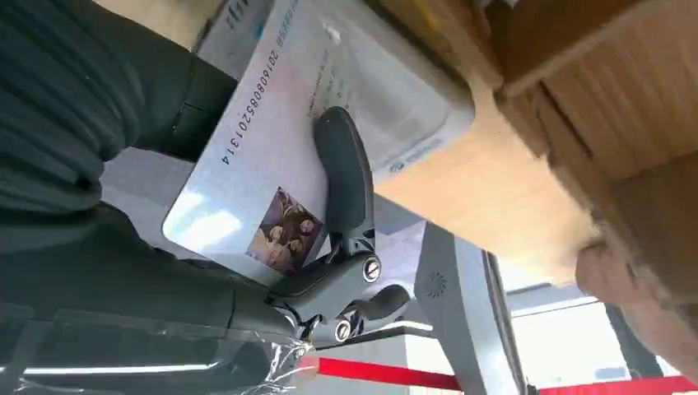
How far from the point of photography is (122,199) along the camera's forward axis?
1.756 meters

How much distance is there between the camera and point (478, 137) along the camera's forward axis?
0.229m

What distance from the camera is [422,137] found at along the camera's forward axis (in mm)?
191

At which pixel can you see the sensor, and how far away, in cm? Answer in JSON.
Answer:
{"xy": [412, 108], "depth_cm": 17.9}

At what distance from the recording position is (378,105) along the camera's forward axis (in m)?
0.180

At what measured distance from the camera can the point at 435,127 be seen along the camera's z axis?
18.5cm

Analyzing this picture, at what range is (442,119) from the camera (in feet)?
0.593

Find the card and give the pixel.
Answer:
(272, 157)

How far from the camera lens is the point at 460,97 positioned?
0.580 feet

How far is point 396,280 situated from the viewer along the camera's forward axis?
2.852 meters
